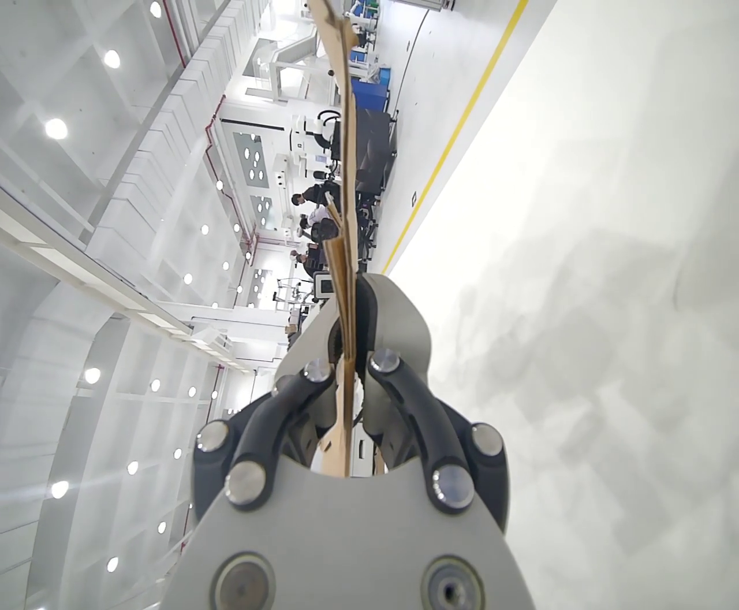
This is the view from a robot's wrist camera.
the spot at pixel [465, 427] or the spot at pixel [261, 357] in front = the spot at pixel [465, 427]
the spot at pixel [152, 525] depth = 4.9 m
the spot at pixel [264, 444] or the spot at pixel [227, 215] farther away = the spot at pixel [227, 215]
depth reading for the spot at pixel [258, 364] = 7.2 m
